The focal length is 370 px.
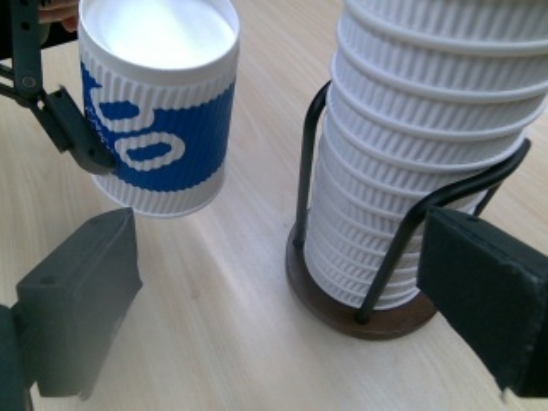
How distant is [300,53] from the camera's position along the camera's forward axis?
44.1cm

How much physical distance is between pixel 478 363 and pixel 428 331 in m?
0.030

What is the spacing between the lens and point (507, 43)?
107 millimetres

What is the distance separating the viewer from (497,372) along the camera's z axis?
77 mm

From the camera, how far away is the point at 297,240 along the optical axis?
10.06 inches

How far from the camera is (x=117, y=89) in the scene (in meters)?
0.127

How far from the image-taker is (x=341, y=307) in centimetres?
23.3

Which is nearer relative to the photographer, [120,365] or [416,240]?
[416,240]

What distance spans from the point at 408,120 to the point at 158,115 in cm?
8.8

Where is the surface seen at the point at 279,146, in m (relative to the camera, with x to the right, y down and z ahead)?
(0.005, -0.054, 0.342)

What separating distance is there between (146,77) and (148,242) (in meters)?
0.176

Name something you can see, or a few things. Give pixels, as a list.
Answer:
- wire holder [394, 252]

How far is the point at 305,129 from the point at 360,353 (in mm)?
138

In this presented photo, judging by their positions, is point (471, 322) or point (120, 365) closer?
point (471, 322)

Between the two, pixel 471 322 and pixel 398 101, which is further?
pixel 398 101

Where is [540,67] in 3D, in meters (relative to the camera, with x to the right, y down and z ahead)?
(0.078, -0.041, 0.116)

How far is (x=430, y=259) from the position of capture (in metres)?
0.097

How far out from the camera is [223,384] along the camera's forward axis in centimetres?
21.4
